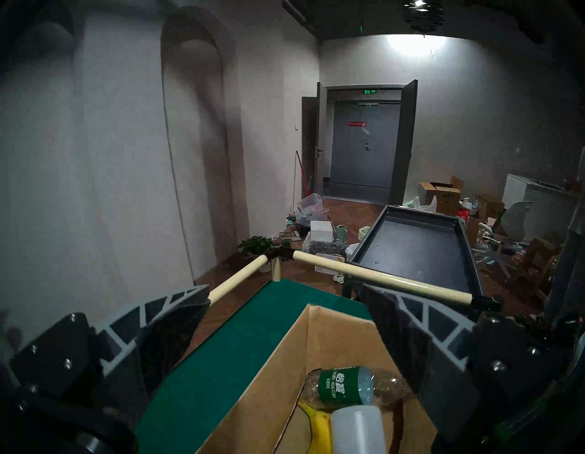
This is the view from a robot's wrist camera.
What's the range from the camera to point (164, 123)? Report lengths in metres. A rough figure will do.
Depth: 1.40 metres.
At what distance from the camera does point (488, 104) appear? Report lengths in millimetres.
I'd estimate 3018 millimetres.
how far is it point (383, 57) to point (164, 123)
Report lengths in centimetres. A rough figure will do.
Approximately 425 centimetres.
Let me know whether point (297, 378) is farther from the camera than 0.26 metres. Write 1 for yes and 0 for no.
1
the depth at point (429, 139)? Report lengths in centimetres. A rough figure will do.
It's 373 centimetres away.
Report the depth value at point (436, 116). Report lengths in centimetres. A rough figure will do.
I'd estimate 354 centimetres.
